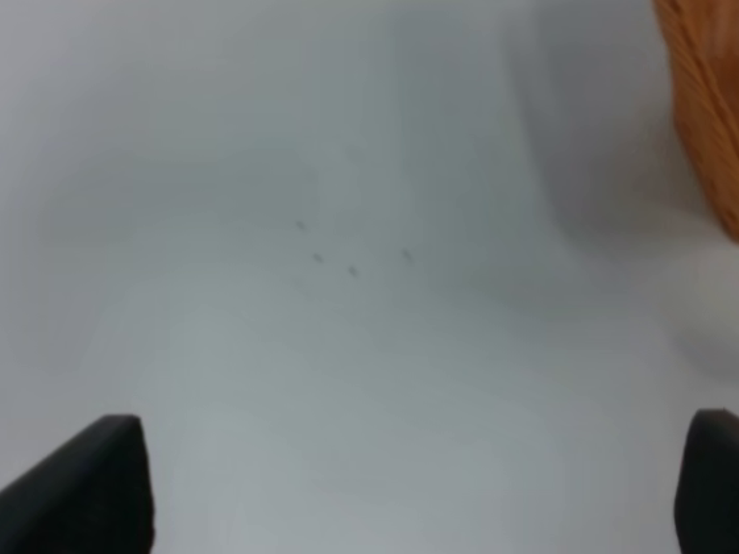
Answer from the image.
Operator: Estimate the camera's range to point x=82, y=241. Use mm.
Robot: About 488 mm.
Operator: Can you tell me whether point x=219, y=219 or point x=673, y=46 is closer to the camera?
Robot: Point x=673, y=46.
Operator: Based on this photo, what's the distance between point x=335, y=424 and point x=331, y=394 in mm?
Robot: About 17 mm.
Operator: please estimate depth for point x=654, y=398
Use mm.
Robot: About 411 mm.
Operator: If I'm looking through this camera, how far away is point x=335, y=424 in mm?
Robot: About 422 mm.
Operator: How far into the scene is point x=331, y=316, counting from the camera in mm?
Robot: About 450 mm.
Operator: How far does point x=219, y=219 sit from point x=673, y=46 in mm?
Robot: About 271 mm.
